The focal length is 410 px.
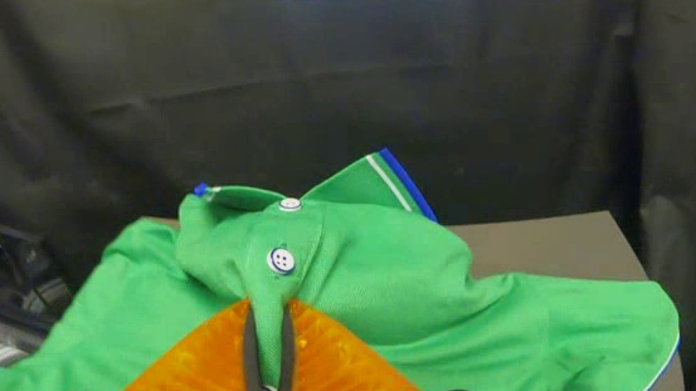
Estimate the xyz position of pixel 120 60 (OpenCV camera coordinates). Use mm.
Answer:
(-436, -289, 665)

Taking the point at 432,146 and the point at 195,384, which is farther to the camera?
the point at 432,146

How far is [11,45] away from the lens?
0.581 metres

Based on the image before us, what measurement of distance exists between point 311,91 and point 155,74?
307 mm

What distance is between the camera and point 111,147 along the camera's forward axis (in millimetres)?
764

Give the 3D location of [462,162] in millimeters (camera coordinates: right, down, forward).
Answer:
(238, -70, 830)

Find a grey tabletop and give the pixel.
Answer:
(556,244)

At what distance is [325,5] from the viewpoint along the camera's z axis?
64.8 centimetres

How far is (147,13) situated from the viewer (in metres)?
0.626

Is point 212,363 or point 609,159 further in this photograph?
point 609,159

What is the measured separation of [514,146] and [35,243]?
0.823 m

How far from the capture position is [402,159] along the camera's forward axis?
82.6 cm

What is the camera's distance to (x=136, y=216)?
34.57 inches

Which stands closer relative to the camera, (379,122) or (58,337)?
(58,337)

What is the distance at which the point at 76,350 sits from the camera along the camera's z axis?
19.0 centimetres

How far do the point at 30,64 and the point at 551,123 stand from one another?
3.581 feet

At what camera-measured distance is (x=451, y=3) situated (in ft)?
2.067

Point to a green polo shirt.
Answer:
(419, 288)

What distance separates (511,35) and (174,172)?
2.445 ft
